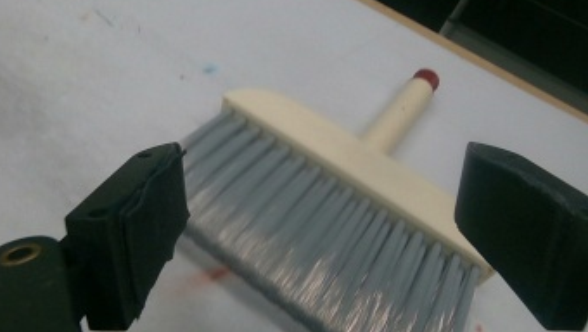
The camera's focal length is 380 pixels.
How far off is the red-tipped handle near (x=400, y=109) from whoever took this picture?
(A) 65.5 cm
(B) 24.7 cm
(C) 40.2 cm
B
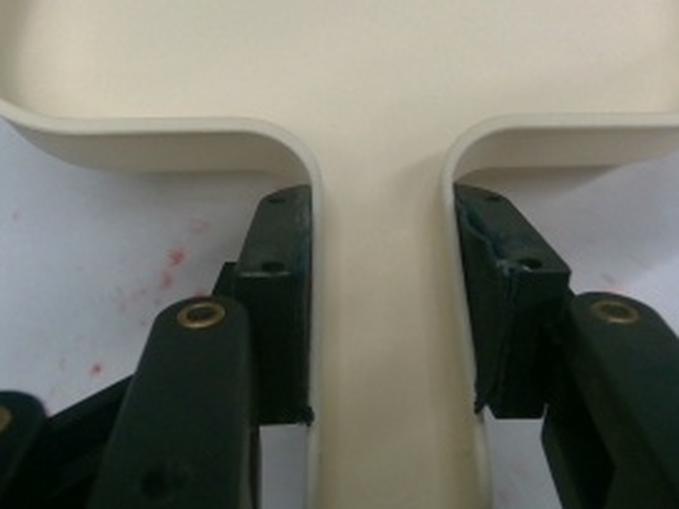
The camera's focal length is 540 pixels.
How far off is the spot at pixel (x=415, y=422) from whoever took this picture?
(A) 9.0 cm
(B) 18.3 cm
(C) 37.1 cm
A
